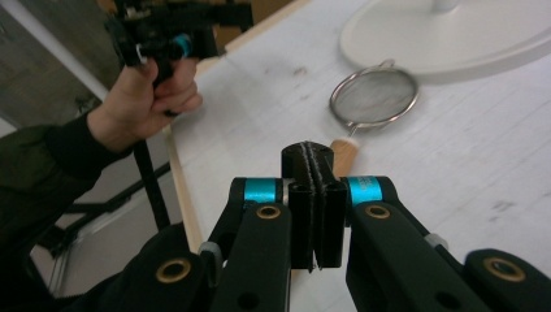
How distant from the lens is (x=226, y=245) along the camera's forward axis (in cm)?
7.3

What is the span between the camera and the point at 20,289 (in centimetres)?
35.3

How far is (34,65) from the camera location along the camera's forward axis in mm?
2091

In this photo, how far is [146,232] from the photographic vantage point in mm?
1211

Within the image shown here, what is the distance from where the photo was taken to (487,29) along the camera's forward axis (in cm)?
22.9

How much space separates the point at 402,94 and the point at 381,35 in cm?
9.0

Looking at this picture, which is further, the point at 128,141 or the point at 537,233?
the point at 128,141

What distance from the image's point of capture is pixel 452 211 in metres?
0.158

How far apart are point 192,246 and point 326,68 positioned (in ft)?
0.739

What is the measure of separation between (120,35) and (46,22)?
247.2 cm

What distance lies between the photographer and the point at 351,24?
13.08 inches

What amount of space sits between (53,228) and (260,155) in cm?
156.6

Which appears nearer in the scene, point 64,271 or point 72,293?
point 72,293

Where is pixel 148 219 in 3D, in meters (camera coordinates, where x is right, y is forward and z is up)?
(-0.565, 1.259, -0.284)

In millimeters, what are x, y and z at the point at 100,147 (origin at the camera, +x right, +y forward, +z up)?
(-193, 311, 9)

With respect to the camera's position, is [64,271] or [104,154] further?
[64,271]

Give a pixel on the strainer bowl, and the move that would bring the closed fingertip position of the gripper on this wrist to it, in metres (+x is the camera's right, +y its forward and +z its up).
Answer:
(373, 98), offset (0.077, 0.135, 0.057)

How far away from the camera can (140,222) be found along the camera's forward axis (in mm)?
1264
